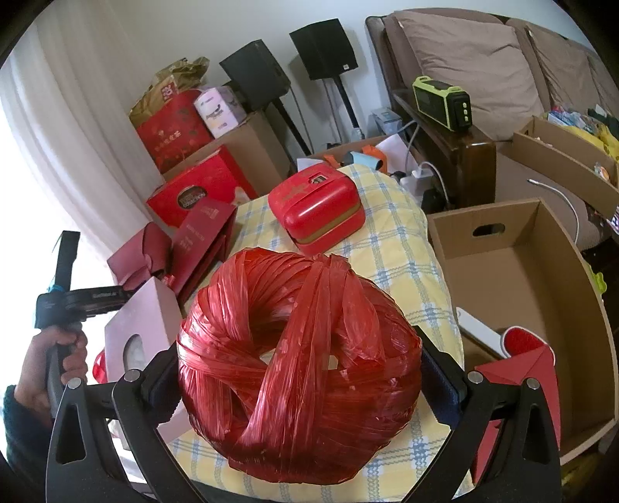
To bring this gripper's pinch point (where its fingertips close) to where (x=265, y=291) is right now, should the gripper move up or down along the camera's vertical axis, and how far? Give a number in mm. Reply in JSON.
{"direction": "up", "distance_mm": 24}

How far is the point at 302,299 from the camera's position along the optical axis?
75mm

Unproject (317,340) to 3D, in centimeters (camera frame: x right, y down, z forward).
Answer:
(0.4, 2.5, 6.7)

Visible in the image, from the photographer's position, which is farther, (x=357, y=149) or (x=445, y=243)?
(x=357, y=149)

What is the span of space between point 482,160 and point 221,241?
437mm

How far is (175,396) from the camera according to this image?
0.069m

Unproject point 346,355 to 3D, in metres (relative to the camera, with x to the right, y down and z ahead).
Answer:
(0.014, 0.032, 0.070)

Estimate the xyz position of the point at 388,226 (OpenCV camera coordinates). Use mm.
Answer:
(85, -29, 228)

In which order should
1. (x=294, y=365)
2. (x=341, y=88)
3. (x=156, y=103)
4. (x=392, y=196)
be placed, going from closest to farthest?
(x=294, y=365), (x=392, y=196), (x=156, y=103), (x=341, y=88)

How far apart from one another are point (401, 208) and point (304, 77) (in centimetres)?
88.7

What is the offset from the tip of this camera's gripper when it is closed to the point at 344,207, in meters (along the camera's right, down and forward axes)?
(0.037, -0.082, 0.089)

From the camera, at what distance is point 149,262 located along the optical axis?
0.281 meters

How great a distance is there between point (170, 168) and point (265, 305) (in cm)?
80.5

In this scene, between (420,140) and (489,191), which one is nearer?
(489,191)

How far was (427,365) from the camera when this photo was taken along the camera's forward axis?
2.97 inches

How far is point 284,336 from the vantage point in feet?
0.224

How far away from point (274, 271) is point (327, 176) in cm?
16.4

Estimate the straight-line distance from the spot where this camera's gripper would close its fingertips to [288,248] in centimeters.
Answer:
15.1

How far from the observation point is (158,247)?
0.985ft

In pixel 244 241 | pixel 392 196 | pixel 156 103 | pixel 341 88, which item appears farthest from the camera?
pixel 341 88

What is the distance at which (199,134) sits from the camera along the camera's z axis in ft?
2.052

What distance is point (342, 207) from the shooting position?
218 millimetres

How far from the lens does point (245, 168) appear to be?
2.297 ft

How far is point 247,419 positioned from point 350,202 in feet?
0.647

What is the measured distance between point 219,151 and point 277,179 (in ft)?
0.724

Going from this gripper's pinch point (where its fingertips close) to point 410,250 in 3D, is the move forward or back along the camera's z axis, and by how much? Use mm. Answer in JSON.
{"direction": "forward", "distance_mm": 72}

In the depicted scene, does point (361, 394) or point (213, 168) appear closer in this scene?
point (361, 394)
